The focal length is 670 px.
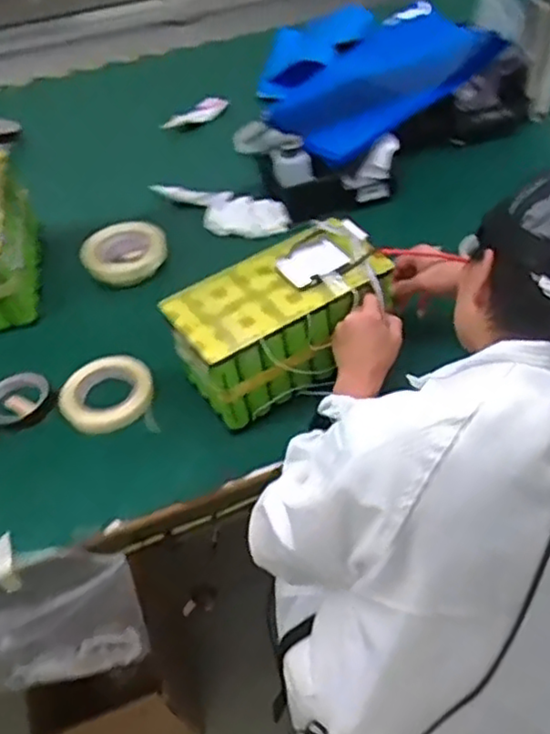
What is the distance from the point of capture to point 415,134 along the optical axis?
113.0 centimetres

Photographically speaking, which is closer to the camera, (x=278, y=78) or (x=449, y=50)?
(x=449, y=50)

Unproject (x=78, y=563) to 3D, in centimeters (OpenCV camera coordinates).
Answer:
(-22.2, 22.8, 79.5)

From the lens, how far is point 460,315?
0.69 meters

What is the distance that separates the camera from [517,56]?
3.624ft

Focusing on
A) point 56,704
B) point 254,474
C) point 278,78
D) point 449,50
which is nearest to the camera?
point 254,474

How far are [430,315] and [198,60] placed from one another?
0.75 m

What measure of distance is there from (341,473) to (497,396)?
0.498 feet

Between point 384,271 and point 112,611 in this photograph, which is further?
point 112,611

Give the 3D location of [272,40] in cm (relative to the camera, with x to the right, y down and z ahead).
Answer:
(0.2, -60.8, 130.6)

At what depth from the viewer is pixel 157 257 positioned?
1.11m

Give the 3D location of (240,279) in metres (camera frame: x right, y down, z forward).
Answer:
(-0.040, -0.108, 0.865)

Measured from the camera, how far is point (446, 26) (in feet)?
3.86

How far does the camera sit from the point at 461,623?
56.4 cm

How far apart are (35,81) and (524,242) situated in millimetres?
1133

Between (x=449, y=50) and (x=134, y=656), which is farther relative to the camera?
(x=449, y=50)

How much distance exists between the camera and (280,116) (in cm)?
137.4

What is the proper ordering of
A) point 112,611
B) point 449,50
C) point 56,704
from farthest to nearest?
point 449,50
point 56,704
point 112,611

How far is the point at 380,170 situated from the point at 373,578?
0.75 m

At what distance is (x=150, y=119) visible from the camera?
1.43 meters

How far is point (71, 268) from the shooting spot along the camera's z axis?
1.15 meters

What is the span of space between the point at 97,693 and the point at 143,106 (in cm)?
109.3

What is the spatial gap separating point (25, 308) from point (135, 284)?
16.5 cm
